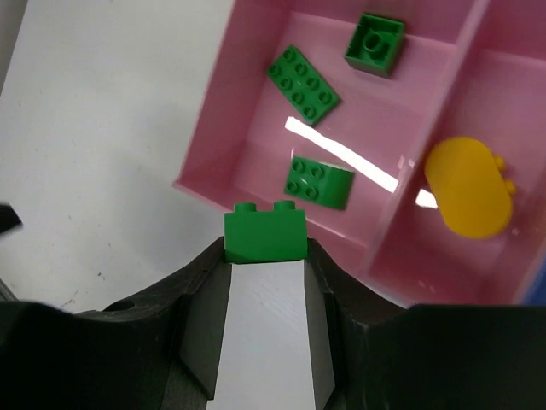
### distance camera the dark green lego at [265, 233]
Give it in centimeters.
about 13 centimeters

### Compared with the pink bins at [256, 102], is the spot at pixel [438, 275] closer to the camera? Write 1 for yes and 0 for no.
1

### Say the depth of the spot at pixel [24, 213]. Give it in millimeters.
about 452 millimeters

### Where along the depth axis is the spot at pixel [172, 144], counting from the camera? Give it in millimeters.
about 341 millimeters

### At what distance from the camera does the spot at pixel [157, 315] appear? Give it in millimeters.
about 65 millimeters

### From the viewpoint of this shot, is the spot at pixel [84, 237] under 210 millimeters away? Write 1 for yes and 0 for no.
0

